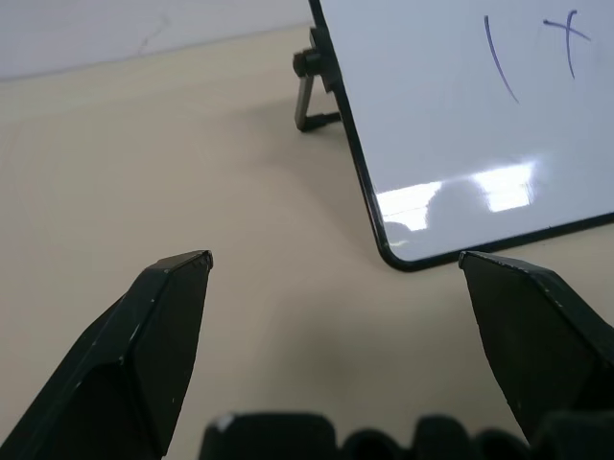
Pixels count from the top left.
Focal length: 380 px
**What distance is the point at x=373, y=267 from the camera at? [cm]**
about 19.1cm

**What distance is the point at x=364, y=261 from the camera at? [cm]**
about 19.6cm

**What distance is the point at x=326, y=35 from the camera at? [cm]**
about 19.7cm

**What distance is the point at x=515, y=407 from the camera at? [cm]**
about 7.7cm

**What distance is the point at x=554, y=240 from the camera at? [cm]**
about 18.8cm

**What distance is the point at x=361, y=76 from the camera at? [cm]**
about 19.6cm

